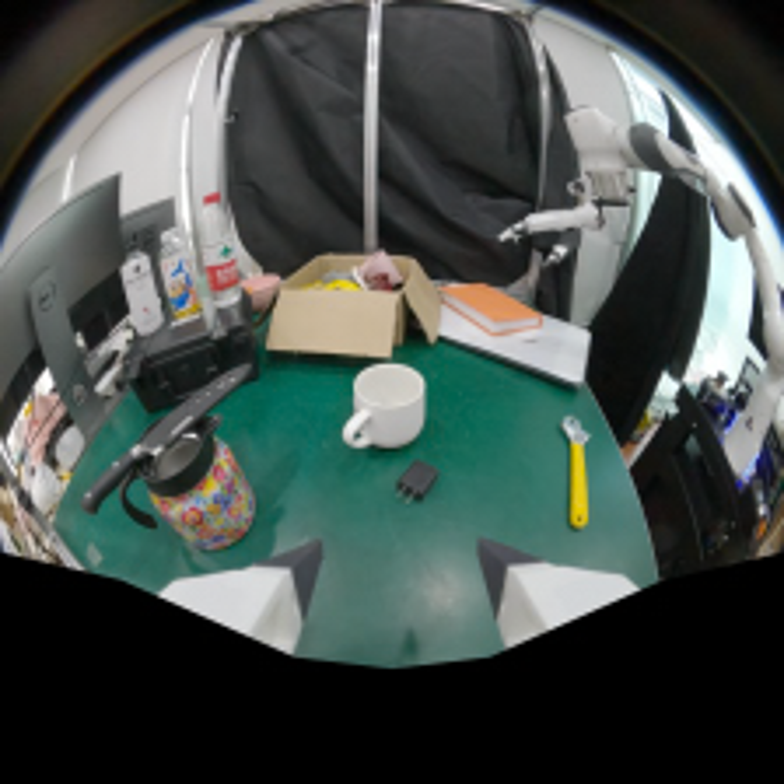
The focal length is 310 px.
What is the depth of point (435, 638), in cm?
21.7
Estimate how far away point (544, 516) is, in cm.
32.1
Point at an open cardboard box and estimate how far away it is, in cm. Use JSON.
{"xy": [351, 306], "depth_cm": 52.5}
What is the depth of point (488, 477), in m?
0.370
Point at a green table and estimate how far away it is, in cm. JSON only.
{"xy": [474, 404], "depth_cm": 48.3}
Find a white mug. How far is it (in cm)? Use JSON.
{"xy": [386, 407], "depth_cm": 34.8}
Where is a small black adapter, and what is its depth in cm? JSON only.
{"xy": [418, 481], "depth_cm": 34.2}
